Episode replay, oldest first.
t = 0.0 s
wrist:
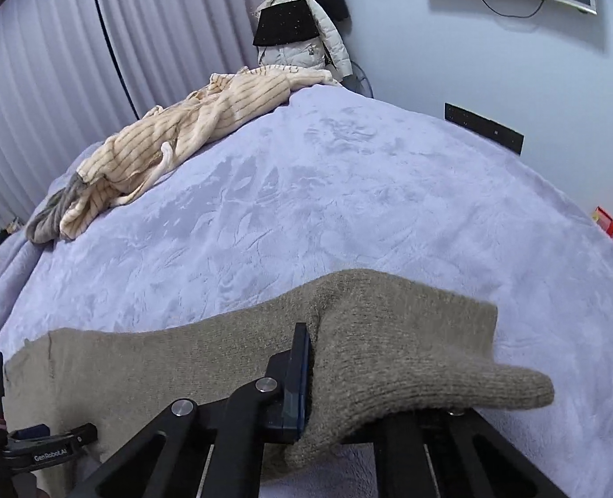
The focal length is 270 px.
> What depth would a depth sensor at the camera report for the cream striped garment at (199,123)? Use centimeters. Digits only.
47.6
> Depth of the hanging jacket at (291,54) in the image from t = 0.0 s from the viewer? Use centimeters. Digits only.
128.0
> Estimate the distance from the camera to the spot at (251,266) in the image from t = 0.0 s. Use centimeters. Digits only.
23.7
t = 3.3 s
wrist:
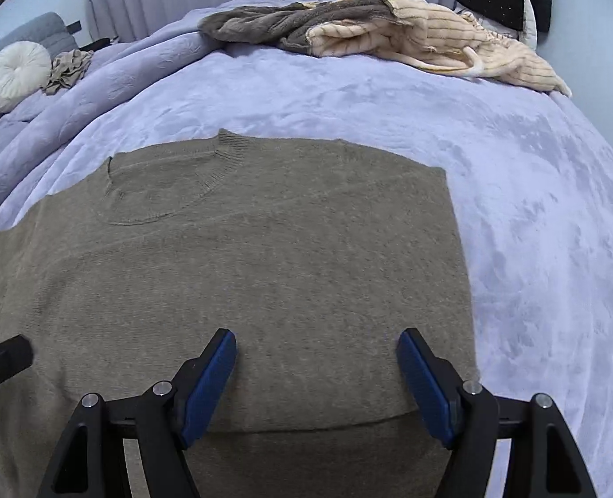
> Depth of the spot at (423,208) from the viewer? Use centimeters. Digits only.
17.1
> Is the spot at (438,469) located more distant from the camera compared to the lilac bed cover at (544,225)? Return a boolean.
False
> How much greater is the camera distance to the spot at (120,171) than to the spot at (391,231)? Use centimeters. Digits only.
4.9
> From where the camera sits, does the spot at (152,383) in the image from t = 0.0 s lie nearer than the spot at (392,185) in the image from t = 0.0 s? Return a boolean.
True
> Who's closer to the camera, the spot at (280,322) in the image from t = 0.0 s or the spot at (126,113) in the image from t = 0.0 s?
spot at (280,322) in the image from t = 0.0 s
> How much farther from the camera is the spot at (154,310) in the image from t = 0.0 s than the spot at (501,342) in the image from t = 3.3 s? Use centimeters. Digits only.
10.9
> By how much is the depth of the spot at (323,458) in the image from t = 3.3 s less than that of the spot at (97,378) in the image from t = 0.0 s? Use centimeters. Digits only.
8.4
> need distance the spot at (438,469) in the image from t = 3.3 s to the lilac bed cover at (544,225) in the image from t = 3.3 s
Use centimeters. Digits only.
20.9
